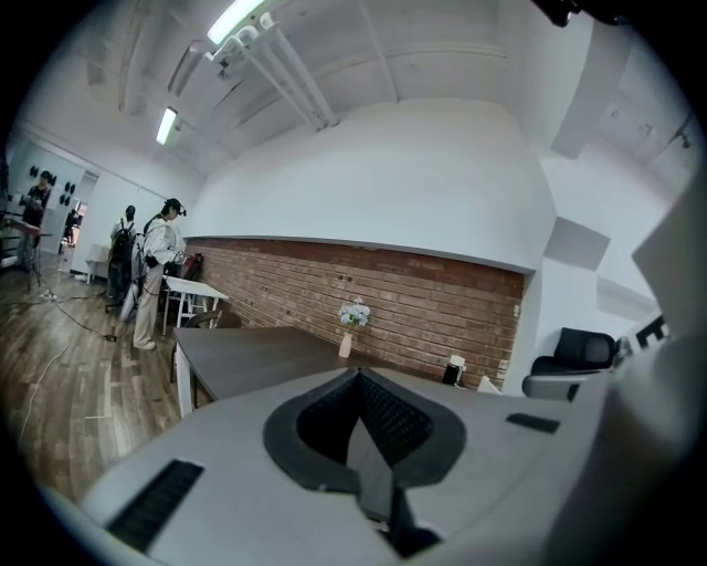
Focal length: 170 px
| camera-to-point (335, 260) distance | 1.19 m |
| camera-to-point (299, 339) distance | 0.95 m |
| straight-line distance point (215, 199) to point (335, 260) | 2.81 m |
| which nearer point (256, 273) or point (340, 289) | point (340, 289) |
